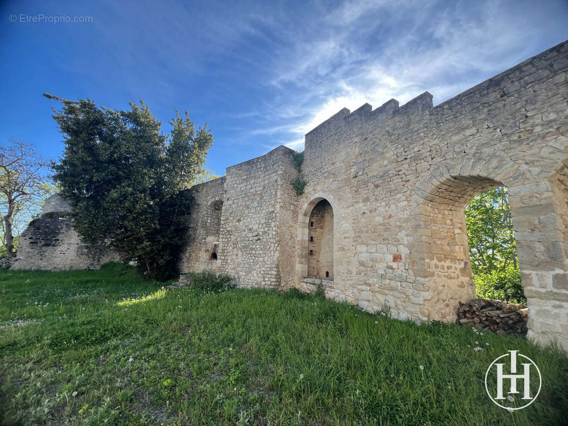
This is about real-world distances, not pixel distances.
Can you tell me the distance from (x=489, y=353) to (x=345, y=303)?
10.1 feet

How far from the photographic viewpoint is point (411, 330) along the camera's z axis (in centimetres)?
391

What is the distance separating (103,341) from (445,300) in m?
6.67

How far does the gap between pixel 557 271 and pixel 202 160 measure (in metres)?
13.3

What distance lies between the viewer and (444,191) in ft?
15.7

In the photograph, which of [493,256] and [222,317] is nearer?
[222,317]

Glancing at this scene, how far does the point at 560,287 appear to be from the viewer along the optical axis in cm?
311

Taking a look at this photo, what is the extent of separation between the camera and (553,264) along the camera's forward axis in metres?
3.20

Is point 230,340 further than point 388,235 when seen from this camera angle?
No

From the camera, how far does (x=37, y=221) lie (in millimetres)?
11570

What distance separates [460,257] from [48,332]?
28.1 feet

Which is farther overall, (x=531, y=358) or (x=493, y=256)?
(x=493, y=256)

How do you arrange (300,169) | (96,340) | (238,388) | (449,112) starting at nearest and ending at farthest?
(238,388)
(96,340)
(449,112)
(300,169)

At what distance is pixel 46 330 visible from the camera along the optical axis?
13.1ft

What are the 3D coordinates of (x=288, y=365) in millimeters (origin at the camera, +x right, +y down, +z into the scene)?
(63, 2100, 3002)

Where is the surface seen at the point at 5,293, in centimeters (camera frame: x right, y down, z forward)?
(-908, 261, 709)

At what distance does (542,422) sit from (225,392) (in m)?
3.09

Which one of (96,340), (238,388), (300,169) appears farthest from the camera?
(300,169)

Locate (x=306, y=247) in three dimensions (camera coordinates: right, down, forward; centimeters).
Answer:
(82, 129, 805)

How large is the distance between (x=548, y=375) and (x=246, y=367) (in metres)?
3.55

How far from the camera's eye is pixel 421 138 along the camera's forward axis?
5.02 metres

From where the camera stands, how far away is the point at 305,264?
25.8 feet

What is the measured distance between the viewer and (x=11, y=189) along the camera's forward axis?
11.9 m
